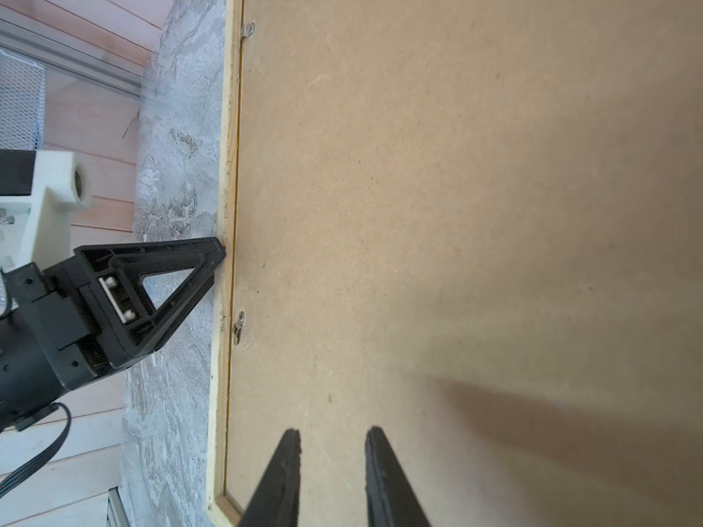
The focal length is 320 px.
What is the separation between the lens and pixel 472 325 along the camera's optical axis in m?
0.105

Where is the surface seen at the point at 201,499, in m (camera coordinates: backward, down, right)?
(-0.272, 0.194, -0.132)

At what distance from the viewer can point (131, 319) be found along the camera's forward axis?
17.6 centimetres

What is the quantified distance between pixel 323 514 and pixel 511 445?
0.098 metres

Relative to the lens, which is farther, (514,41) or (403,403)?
(403,403)

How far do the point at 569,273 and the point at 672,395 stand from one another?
3.1 centimetres

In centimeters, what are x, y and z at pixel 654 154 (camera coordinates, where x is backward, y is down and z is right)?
(-7.7, -2.3, 6.8)

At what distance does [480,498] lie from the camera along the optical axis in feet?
0.336

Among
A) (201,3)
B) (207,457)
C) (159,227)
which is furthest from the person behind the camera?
(159,227)

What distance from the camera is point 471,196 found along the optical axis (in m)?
0.107

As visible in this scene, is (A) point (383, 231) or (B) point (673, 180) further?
(A) point (383, 231)

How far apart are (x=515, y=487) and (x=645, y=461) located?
0.033 m

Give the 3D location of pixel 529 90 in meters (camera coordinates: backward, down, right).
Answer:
(-0.096, -0.047, 0.051)

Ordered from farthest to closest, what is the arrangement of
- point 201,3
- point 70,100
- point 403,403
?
1. point 70,100
2. point 201,3
3. point 403,403

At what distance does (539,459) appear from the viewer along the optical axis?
9.3cm

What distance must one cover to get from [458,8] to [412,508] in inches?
5.52

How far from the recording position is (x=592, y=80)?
8.6 centimetres

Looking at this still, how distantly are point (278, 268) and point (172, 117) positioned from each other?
1.127 feet

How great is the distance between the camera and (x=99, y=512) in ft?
1.860

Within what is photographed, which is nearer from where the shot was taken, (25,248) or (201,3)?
(25,248)

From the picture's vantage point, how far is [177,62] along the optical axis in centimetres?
40.0

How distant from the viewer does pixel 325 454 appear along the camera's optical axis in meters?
0.149

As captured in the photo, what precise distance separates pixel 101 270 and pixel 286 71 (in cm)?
15.6
